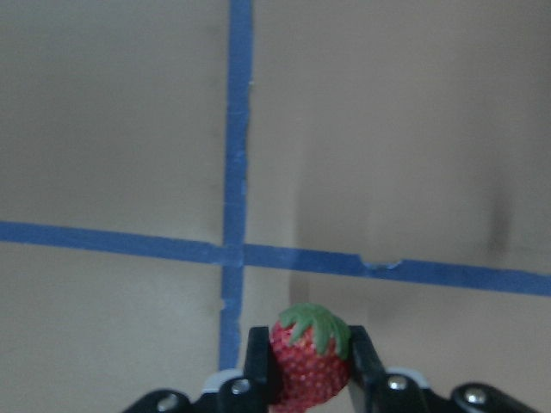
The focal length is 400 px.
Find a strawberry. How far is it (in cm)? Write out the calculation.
Position in the image: (308, 337)
Edges: (275, 358), (347, 358)
Apparent span = 347 - 275 = 72 px
Real span ≈ 2.4 cm
Depth = focal length * real span / apparent span = 400 * 2.4 / 72 = 13.3 cm
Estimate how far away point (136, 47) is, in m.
0.16
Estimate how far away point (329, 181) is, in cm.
16.2
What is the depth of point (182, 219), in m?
0.17
